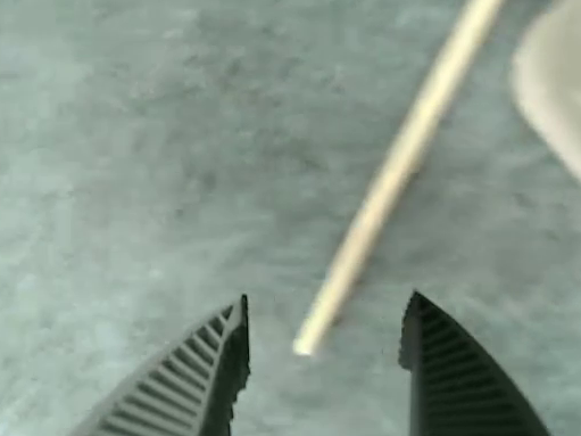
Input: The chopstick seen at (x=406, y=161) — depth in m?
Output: Somewhere near 0.146 meters.
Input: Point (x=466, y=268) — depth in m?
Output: Somewhere near 0.147 meters.
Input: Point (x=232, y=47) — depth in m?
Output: Somewhere near 0.148 meters.
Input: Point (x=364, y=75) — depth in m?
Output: Somewhere near 0.144 meters.
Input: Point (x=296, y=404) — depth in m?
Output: Somewhere near 0.160 meters.
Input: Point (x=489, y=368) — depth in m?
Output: Somewhere near 0.100 meters.
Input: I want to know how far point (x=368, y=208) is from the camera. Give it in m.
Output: That's 0.149 meters.
